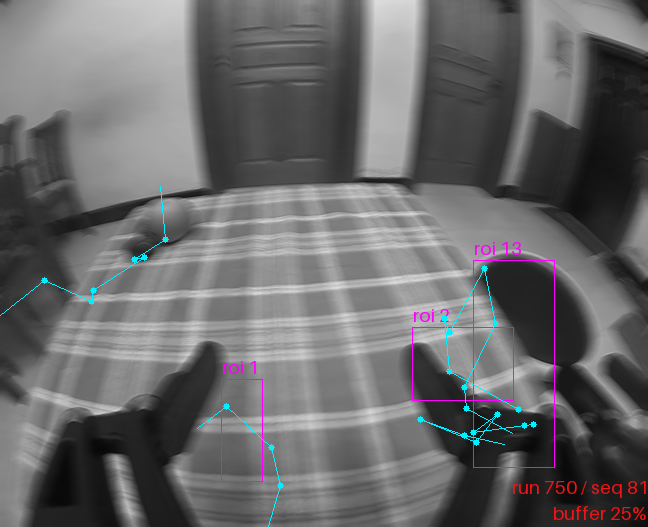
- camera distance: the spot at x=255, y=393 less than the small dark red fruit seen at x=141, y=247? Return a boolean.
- true
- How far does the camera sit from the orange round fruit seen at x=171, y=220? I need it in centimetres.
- 33.4 centimeters
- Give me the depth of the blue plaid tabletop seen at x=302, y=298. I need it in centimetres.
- 28.4 centimeters
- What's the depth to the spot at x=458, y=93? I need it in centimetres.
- 159.0 centimeters
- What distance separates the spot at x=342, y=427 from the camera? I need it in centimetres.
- 17.9 centimeters
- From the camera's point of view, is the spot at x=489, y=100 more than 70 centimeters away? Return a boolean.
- true
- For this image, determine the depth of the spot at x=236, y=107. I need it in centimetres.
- 148.7 centimeters
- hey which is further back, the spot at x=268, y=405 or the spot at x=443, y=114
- the spot at x=443, y=114
